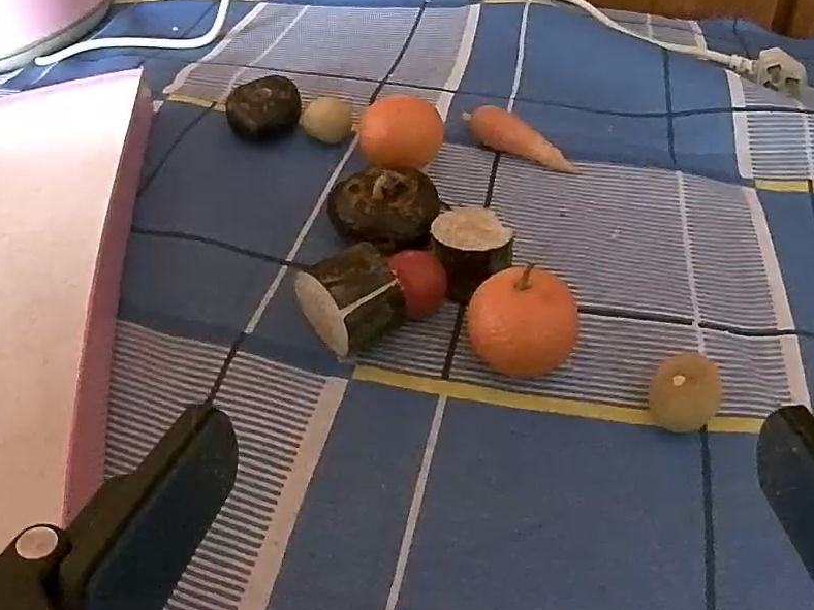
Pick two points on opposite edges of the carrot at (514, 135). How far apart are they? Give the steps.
Physical size ≈ 5.3 cm
Edge pixels: (466, 118), (564, 154)
Size in the image = √((564 - 466)² + (154 - 118)²) = 104 px
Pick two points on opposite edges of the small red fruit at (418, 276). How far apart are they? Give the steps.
Physical size ≈ 2.5 cm
Edge pixels: (409, 249), (432, 314)
Size in the image = √((432 - 409)² + (314 - 249)²) = 69 px
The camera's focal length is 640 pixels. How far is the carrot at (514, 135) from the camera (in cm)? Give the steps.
Distance = focal length · physical size / size in the image = 640 · 5.3 / 104 = 32.6 cm
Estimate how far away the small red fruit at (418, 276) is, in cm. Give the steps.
Distance = focal length · physical size / size in the image = 640 · 2.5 / 69 = 23.2 cm
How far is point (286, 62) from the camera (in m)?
0.38
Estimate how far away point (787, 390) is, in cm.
21.6
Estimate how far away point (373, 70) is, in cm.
37.7
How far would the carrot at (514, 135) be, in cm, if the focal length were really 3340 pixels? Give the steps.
Distance = focal length · physical size / size in the image = 3340 · 5.3 / 104 = 170.2 cm
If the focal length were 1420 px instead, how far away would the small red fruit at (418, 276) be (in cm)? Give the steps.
Distance = focal length · physical size / size in the image = 1420 · 2.5 / 69 = 51.4 cm
